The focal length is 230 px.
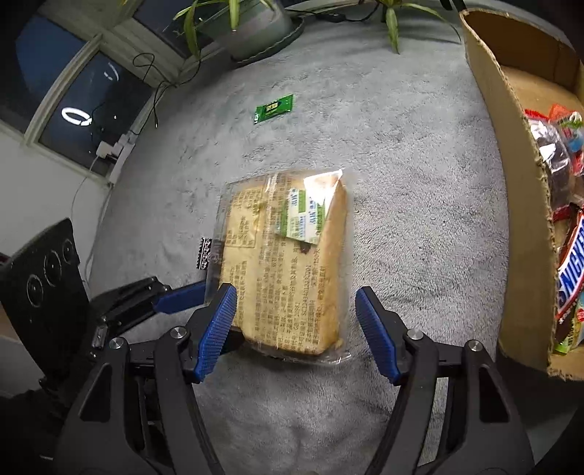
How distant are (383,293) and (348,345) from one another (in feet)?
0.126

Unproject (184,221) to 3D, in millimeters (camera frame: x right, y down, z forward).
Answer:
(-125, -11, 238)

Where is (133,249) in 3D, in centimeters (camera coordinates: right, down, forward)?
(-26.2, 2.9, 30.1)

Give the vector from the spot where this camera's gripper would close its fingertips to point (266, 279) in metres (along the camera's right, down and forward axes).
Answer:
(-0.017, -0.008, 0.001)

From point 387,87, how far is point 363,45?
0.313ft

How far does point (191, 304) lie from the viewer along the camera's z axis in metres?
0.152

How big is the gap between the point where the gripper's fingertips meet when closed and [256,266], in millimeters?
29

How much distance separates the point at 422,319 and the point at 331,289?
58mm

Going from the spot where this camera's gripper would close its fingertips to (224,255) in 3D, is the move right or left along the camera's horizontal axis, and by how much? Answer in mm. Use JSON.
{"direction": "left", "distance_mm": 49}

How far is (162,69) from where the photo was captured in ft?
1.667

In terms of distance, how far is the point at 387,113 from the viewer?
0.500 ft

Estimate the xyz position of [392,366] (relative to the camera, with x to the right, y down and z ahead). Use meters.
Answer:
(0.034, 0.047, 0.062)

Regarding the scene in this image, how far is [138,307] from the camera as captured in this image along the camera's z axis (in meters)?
0.135

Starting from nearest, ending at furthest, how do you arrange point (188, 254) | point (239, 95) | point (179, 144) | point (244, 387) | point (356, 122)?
point (244, 387) < point (356, 122) < point (188, 254) < point (239, 95) < point (179, 144)

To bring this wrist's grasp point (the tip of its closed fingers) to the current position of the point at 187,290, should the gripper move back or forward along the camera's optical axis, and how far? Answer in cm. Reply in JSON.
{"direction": "forward", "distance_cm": 1.9}

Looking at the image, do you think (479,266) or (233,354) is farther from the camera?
(233,354)

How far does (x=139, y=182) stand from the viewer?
14.63 inches

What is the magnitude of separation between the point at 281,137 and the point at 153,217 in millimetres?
225

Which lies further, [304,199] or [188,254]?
[188,254]

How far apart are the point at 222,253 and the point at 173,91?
60.9cm

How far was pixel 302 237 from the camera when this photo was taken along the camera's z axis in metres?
0.126

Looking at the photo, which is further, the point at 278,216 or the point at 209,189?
the point at 209,189

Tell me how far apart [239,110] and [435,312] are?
11.52 inches

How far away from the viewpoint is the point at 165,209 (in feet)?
0.890

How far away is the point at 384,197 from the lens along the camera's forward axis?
13.8 cm

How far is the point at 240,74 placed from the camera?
295mm

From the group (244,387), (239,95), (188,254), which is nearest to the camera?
(244,387)
